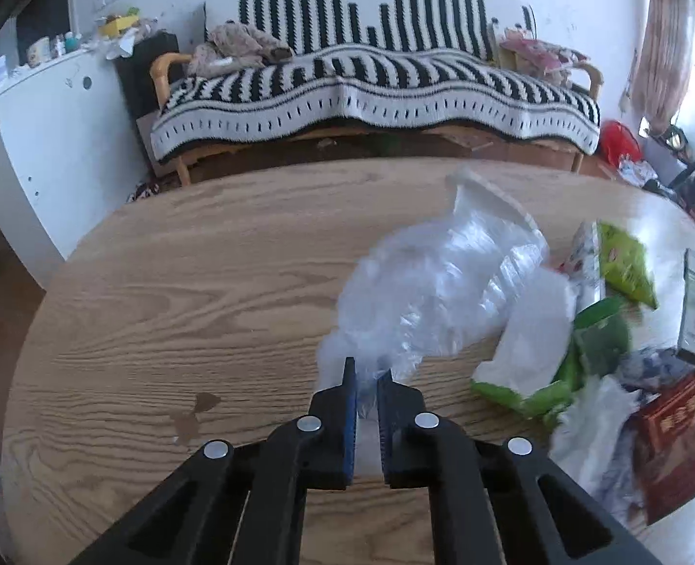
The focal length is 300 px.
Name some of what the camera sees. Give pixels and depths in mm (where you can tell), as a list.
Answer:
- sofa throw [370,97]: 747 mm
- worktop [167,292]: 228 mm
- lime-green packet [623,262]
- clear plastic bag [434,292]

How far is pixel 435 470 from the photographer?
5.8 centimetres

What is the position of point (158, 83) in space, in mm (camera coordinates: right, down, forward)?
(-638, -665, 678)

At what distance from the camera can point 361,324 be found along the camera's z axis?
4.46 inches

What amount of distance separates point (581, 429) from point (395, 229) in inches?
8.39

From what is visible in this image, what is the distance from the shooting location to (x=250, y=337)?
0.196 m

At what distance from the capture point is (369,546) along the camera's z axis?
109 millimetres

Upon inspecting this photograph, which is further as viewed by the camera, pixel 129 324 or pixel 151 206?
pixel 151 206

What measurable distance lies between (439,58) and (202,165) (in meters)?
1.137

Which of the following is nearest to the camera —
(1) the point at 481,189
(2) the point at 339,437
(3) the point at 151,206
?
(2) the point at 339,437

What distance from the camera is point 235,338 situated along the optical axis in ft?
0.643

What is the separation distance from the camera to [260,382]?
6.89 inches

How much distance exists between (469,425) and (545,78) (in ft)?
4.428

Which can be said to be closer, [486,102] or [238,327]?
[238,327]

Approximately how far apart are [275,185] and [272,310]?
174mm

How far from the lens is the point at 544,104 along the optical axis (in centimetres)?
73.0

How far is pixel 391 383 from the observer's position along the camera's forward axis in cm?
9.9

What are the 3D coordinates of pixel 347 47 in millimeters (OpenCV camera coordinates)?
(-17, -1004, 989)
